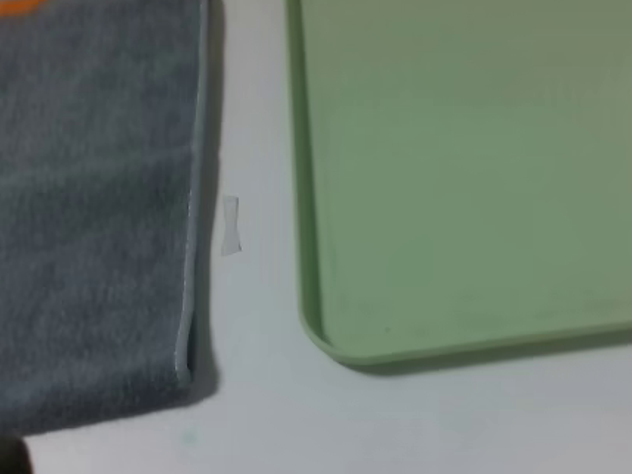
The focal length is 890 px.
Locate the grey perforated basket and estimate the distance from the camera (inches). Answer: Not found.
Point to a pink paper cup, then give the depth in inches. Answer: No pink paper cup in this image.
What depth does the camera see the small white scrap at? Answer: Roughly 19.2 in.
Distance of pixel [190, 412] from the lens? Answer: Roughly 16.6 in.
